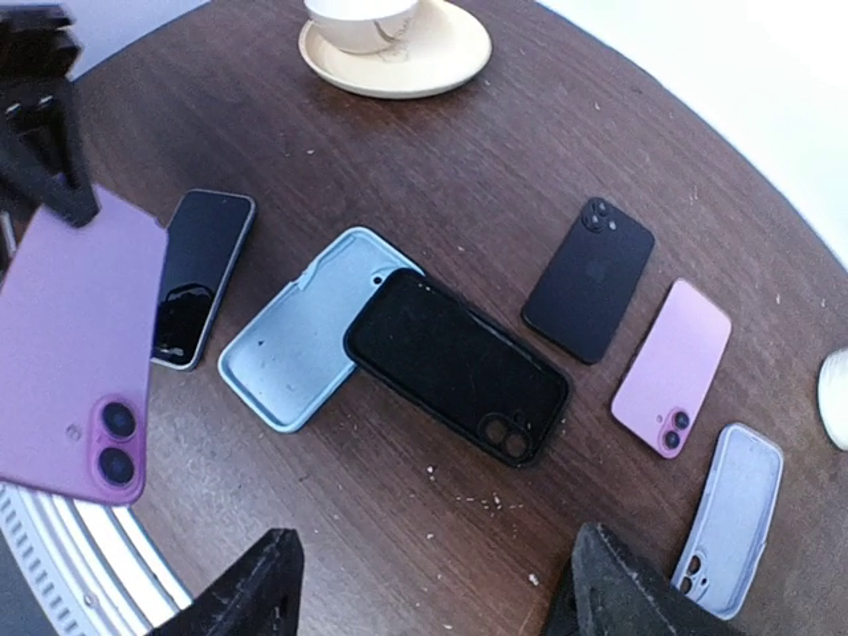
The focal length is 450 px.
[request] If you cut the photo in half but wanted to keep the pink phone near <660, 396>, which half would you keep, right or left?
[reply] right
[request] After a quarter turn to the right, which edge would the pink phone near <660, 396> be closer to, the top or bottom?
[reply] bottom
